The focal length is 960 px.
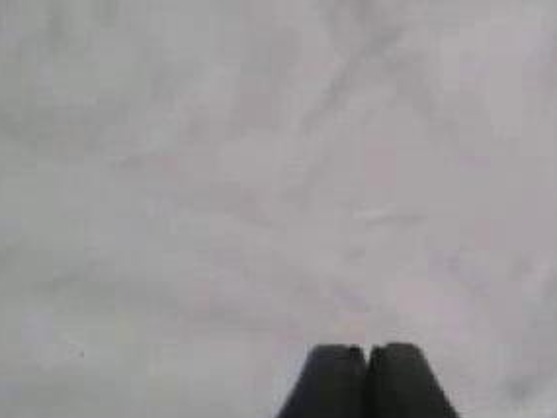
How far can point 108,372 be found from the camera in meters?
0.30

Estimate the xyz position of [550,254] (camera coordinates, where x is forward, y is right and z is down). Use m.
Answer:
(0.275, 0.079, 0.013)

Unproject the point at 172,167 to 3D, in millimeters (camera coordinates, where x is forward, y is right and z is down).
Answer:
(297, -32, -13)

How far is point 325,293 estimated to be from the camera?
0.940ft

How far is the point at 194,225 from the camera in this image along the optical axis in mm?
295

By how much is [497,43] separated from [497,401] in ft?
0.34

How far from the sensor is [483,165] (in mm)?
280

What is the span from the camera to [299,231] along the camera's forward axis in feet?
0.95

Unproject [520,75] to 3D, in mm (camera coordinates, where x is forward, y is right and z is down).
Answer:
(279, 72, -40)

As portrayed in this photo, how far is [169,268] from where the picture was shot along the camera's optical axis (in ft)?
0.97

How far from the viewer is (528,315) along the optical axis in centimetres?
27.6

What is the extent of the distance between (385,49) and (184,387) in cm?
11.7

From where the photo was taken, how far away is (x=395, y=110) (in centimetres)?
28.5

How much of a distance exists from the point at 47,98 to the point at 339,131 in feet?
0.30

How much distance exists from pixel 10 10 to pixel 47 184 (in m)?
0.06

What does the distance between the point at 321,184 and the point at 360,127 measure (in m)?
0.02

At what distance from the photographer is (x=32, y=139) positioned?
0.999 feet

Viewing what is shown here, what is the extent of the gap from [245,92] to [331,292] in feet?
0.22
